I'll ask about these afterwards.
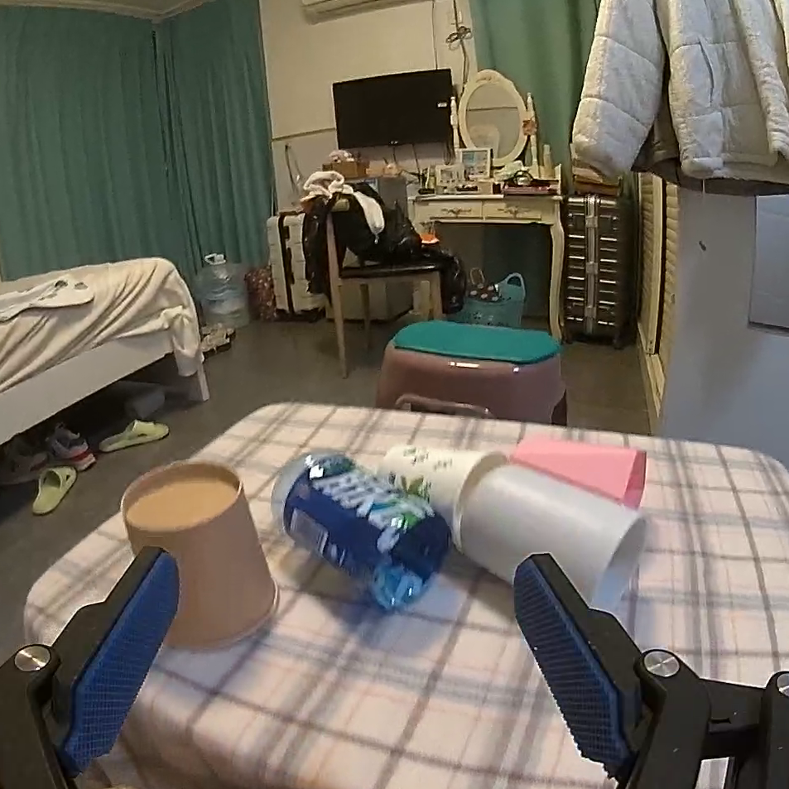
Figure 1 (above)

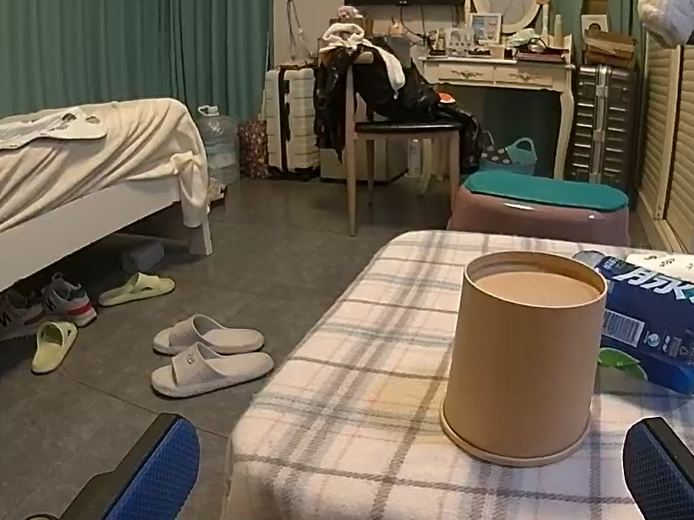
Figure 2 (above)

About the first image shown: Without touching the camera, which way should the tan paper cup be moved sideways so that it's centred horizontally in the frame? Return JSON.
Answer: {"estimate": "right"}
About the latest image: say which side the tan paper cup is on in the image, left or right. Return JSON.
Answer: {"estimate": "right"}
